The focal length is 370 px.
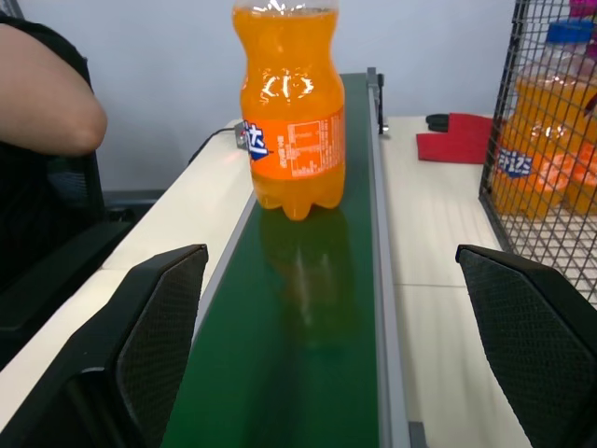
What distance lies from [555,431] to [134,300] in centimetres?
7.7

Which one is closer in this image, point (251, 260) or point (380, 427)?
point (380, 427)

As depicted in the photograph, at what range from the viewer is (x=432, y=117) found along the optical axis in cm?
53.9

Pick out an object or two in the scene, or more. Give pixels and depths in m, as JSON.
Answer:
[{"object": "bottle", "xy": [290, 122], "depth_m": 0.216}]

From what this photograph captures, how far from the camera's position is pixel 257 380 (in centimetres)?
14.4

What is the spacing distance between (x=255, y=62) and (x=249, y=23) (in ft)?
0.07

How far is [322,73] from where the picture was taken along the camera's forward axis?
0.21 meters

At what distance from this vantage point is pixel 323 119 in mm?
217

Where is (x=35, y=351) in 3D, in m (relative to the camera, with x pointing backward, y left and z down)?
(-0.268, 0.193, 0.093)

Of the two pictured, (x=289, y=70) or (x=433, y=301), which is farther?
(x=433, y=301)

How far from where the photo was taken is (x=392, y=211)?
0.37m

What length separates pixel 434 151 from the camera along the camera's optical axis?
18.42 inches

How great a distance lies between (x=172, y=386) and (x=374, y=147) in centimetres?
30.1

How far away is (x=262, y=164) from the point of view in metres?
0.23

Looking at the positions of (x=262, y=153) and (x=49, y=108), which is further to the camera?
(x=49, y=108)

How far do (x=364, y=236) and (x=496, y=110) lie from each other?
20.6cm

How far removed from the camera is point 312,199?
23.6 cm

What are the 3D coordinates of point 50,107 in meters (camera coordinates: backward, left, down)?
(-0.421, 0.286, -0.135)
